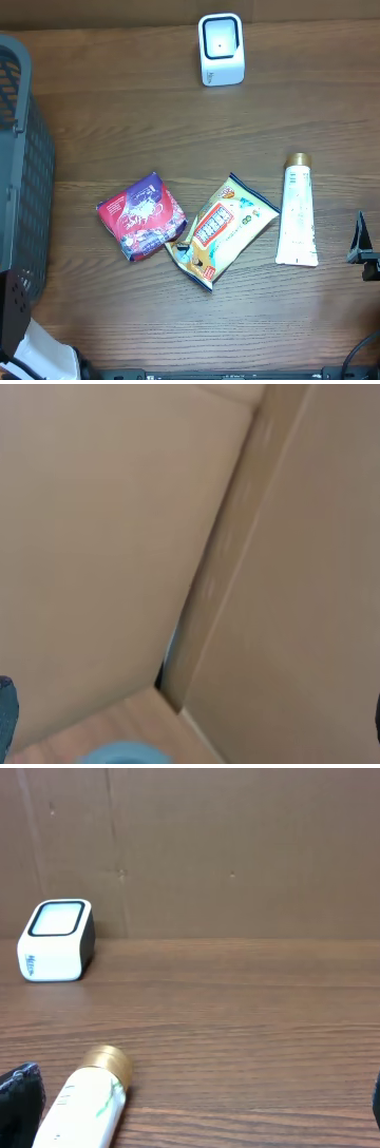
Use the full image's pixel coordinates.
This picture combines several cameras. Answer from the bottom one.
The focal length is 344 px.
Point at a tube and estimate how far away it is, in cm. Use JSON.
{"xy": [84, 1101], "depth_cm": 25.6}
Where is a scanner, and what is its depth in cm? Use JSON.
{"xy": [56, 940], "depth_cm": 48.4}
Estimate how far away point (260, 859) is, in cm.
57.8
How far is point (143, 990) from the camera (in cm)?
47.5
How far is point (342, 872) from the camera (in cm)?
58.1
